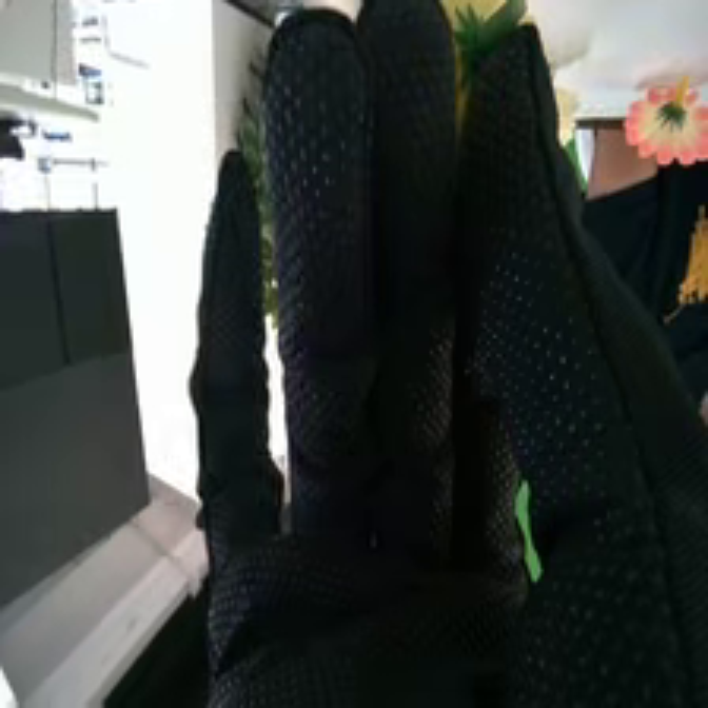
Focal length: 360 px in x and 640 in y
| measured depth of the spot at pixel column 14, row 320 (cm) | 55.9 |
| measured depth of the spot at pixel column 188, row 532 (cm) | 313.9 |
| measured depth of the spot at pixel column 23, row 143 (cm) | 59.7 |
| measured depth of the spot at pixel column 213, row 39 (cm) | 237.3 |
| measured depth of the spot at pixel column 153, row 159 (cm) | 263.7 |
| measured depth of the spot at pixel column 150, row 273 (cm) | 280.4 |
